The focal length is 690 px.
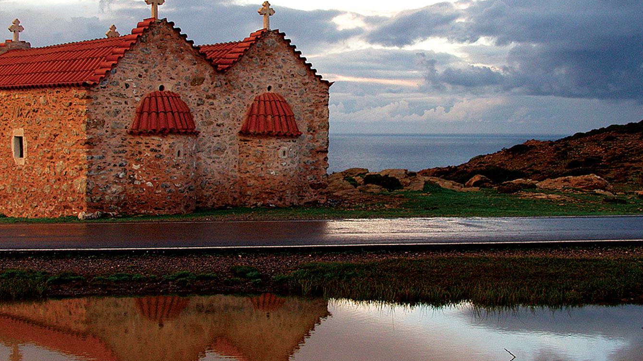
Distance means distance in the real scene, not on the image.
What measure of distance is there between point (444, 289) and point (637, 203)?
50.4 ft

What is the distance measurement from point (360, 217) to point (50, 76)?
10.1 m

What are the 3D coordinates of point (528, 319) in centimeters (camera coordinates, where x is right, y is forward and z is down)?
(314, 1051, 210)

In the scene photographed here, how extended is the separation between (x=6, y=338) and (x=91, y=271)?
3.04 meters

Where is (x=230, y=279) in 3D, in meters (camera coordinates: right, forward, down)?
(-1.58, 11.90, 1.73)

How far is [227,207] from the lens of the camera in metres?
22.2

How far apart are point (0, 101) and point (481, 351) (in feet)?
58.9

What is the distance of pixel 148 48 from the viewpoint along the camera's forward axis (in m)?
20.3

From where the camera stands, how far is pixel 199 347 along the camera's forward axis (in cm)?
903

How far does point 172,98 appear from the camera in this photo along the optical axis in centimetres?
2058

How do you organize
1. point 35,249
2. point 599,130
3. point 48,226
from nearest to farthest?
1. point 35,249
2. point 48,226
3. point 599,130

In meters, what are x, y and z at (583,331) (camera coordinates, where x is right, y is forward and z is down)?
(3.71, 9.87, 2.15)

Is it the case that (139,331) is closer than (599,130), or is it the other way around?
(139,331)

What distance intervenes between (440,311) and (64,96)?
44.0 ft

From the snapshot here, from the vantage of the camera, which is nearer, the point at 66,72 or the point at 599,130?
the point at 66,72

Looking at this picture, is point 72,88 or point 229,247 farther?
point 72,88

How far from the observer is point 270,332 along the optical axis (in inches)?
382

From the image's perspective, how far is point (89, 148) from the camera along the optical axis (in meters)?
19.1

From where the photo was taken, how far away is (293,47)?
23765 mm

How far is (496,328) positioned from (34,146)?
15.5 meters

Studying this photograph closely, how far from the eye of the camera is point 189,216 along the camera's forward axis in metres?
19.9

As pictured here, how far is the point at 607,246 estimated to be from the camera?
48.3 feet

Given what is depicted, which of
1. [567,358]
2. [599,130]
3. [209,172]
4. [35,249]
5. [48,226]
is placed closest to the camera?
[567,358]
